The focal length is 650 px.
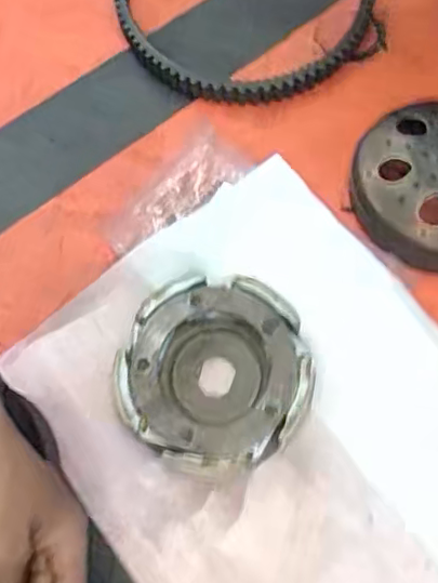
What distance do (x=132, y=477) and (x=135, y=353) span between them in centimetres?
8.5

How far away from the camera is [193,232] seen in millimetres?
550

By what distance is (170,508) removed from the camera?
0.489 m

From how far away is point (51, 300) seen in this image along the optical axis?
56.0 cm

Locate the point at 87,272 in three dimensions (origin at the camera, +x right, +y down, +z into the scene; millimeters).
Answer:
(-112, -19, 562)

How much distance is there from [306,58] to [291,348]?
11.80 inches

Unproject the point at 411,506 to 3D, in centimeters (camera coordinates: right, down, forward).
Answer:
(13.1, 14.1, 47.4)

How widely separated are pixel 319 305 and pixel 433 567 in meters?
0.183

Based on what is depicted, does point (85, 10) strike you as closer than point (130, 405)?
No

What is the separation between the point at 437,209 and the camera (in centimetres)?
52.2

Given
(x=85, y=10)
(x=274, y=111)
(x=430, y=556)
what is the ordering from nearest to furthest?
1. (x=430, y=556)
2. (x=274, y=111)
3. (x=85, y=10)

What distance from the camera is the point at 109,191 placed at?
0.589 m

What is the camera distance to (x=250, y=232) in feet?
1.768

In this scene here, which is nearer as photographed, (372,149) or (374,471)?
(374,471)

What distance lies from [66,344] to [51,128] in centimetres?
23.2

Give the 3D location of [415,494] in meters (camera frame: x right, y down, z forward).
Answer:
(0.135, 0.134, 0.476)

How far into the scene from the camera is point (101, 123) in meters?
0.629

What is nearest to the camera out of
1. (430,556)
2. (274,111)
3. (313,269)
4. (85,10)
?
(430,556)

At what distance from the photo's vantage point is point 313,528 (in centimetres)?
47.5

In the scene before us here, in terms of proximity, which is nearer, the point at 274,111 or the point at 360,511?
the point at 360,511

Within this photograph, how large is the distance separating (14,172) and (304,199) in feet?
0.926

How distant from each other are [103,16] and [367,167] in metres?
0.371

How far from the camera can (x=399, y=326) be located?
1.627 feet
